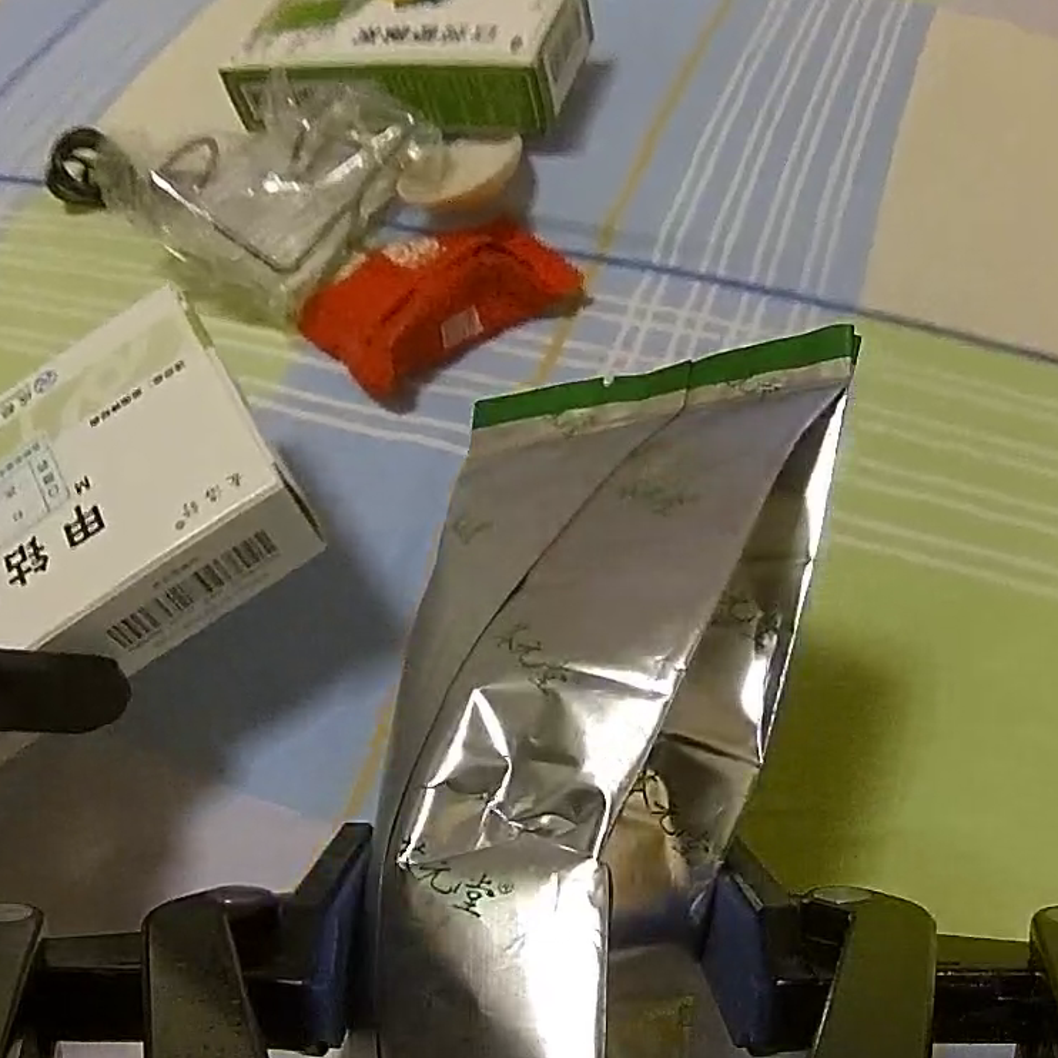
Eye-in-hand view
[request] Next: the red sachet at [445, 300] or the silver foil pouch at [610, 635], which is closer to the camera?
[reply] silver foil pouch
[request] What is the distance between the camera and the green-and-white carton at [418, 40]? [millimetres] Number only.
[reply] 305
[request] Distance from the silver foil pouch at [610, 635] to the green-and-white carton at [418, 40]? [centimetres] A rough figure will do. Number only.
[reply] 27
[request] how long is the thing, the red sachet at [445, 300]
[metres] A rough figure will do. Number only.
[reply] 0.07
